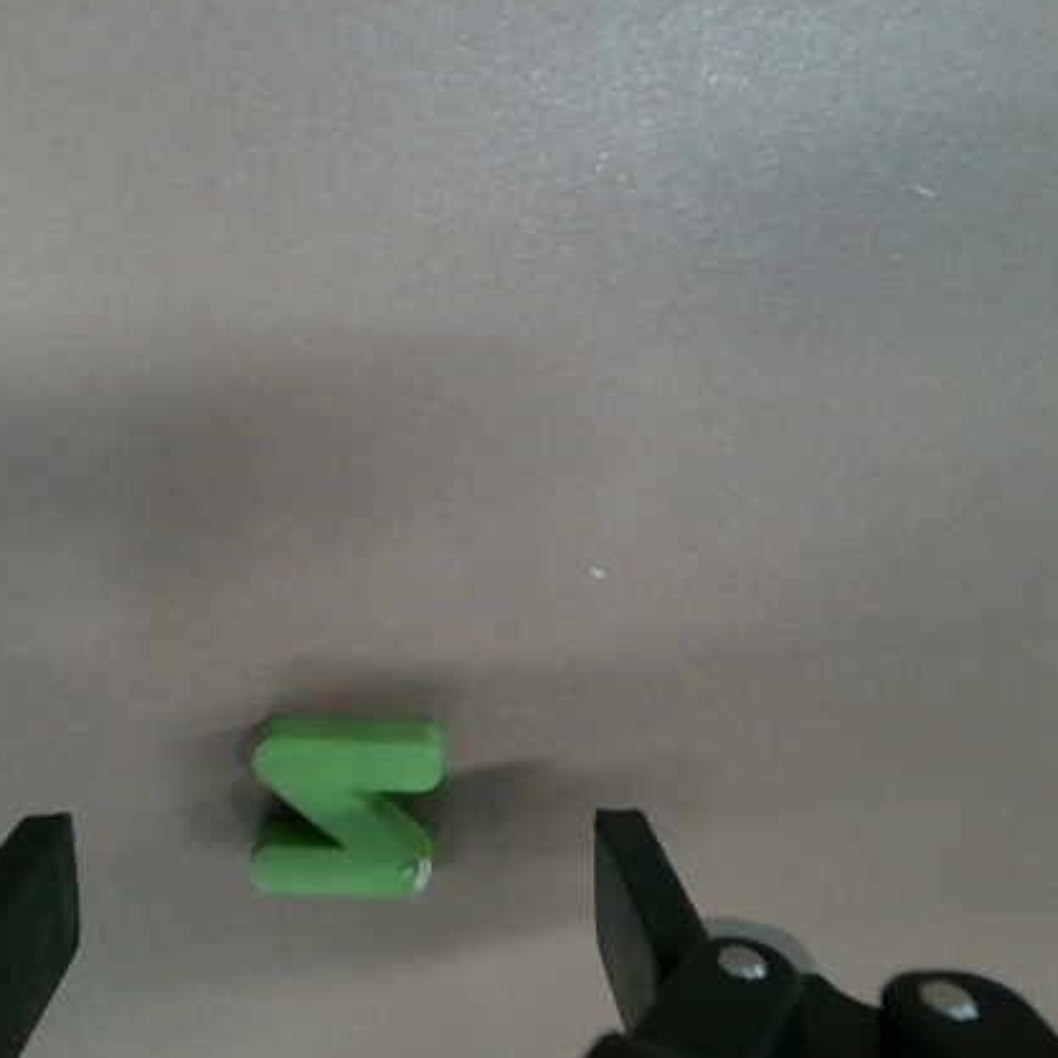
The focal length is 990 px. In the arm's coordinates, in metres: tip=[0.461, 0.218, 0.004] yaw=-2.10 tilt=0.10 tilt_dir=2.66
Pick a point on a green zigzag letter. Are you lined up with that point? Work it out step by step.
Green zigzag letter: at (346, 795)
Where the gripper would land: (336, 824)
Error right in the picture ≈ 0.002 m
Error up in the picture ≈ 0.006 m
Picture right, in the arm's axes = (cos(yaw), sin(yaw)) = (cos(-2.10), sin(-2.10)) = (-0.505, -0.863)
Picture up, in the arm's axes = (-sin(yaw), cos(yaw)) = (0.863, -0.505)
Move = error right · picture right + error up · picture up = 0.002 · (-0.505, -0.863) + 0.006 · (0.863, -0.505) = (0.004, -0.005) m
New position = tip + move = (0.461, 0.218) + (0.004, -0.005) = (0.465, 0.213) m
Length of the move = √(0.004² + (-0.005)²) = 0.006 m
Lined up (within 0.02 m)? 0.006 < 0.02, so yes
